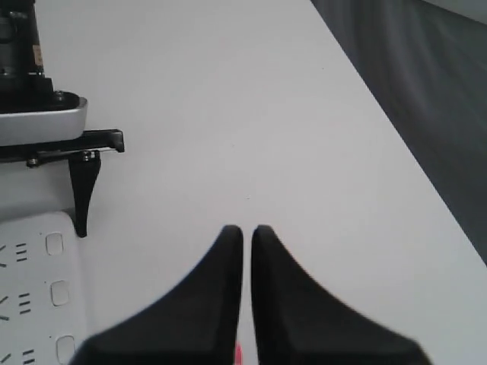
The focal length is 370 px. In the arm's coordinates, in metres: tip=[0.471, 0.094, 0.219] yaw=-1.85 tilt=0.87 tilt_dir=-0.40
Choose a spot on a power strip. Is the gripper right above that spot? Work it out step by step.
Power strip: at (42, 315)
Spot straight below the gripper: (196, 335)
Error right in the picture ≈ -0.118 m
Error up in the picture ≈ 0.010 m
Picture right, in the arm's axes = (cos(yaw), sin(yaw)) = (cos(-1.85), sin(-1.85)) = (-0.276, -0.961)
Picture up, in the arm's axes = (-sin(yaw), cos(yaw)) = (0.961, -0.276)
Move = error right × picture right + error up × picture up = -0.118 × (-0.276, -0.961) + 0.010 × (0.961, -0.276) = (0.042, 0.111) m
New position = tip + move = (0.471, 0.094) + (0.042, 0.111) = (0.513, 0.205) m
Length of the move = √(0.042² + 0.111²) = 0.119 m
Lined up (within 0.02 m)? 0.119 ≥ 0.02, so no
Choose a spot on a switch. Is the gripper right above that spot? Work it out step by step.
Switch: at (59, 292)
Spot straight below the gripper: (196, 335)
Error right in the picture ≈ -0.111 m
Error up in the picture ≈ 0.027 m
Picture right, in the arm's axes = (cos(yaw), sin(yaw)) = (cos(-1.85), sin(-1.85)) = (-0.276, -0.961)
Picture up, in the arm's axes = (-sin(yaw), cos(yaw)) = (0.961, -0.276)
Move = error right × picture right + error up × picture up = -0.111 × (-0.276, -0.961) + 0.027 × (0.961, -0.276) = (0.057, 0.099) m
New position = tip + move = (0.471, 0.094) + (0.057, 0.099) = (0.528, 0.193) m
Length of the move = √(0.057² + 0.099²) = 0.114 m
Lined up (within 0.02 m)? 0.114 ≥ 0.02, so no
